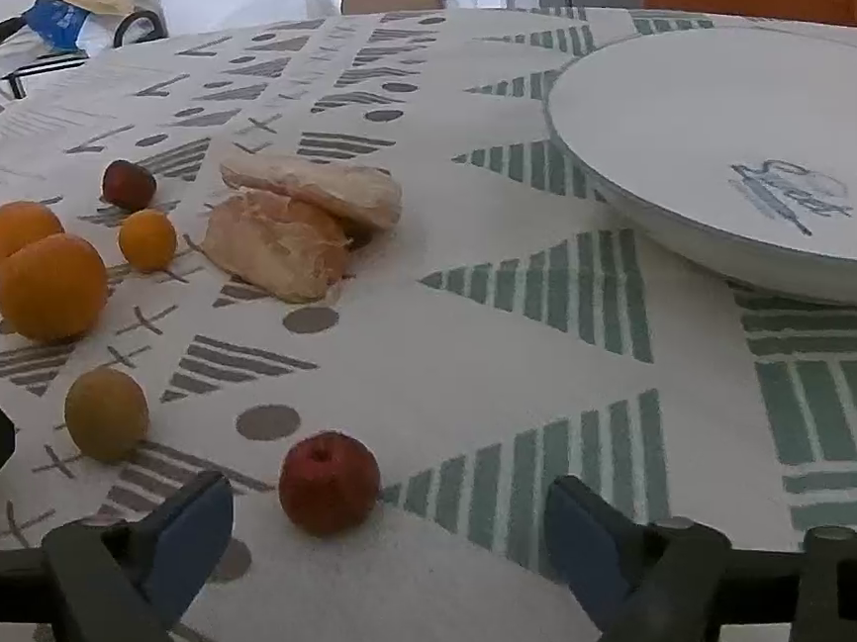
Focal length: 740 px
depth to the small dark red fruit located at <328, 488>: 16.9 cm
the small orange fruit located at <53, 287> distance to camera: 24.1 cm
